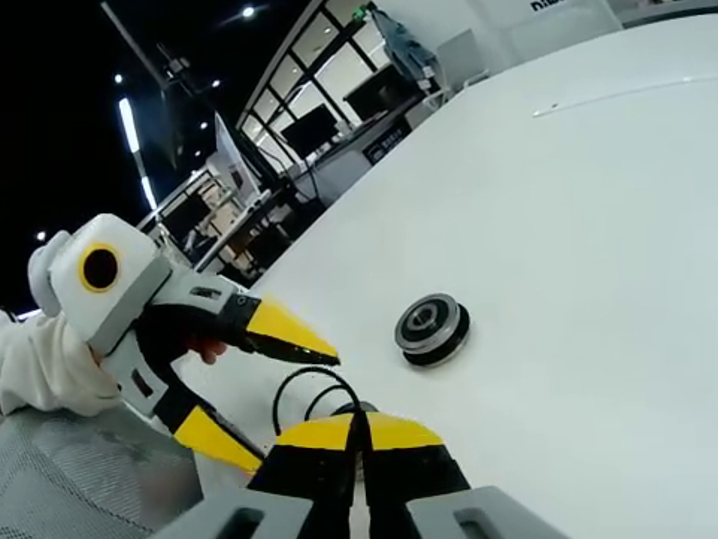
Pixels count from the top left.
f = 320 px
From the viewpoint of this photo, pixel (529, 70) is 60.6 centimetres away.
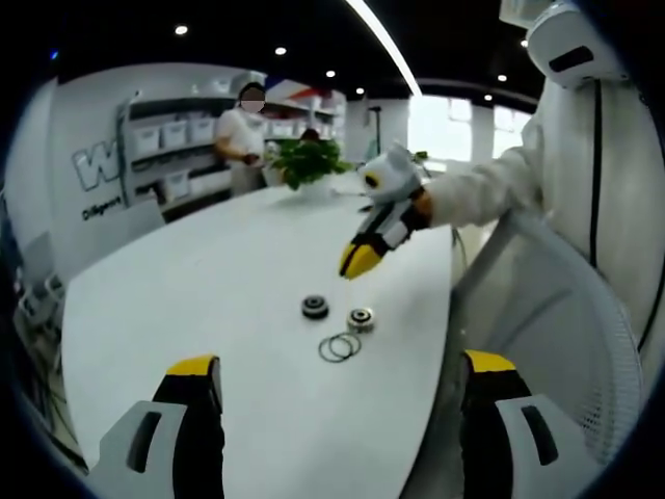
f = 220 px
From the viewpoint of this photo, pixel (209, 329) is 30.3 centimetres away.
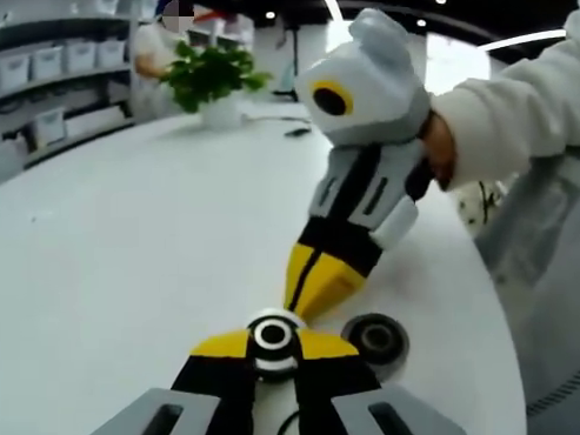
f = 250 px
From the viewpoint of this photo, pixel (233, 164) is 43.3 centimetres away.
